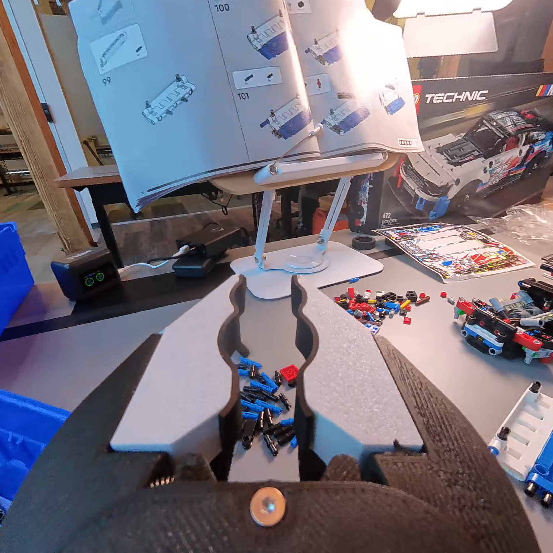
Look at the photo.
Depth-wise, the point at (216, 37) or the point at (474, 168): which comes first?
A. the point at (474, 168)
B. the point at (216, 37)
B

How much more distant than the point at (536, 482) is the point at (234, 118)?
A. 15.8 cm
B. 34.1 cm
A

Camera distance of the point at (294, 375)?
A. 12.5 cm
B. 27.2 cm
B

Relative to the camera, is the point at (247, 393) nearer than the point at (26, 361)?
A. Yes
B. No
A

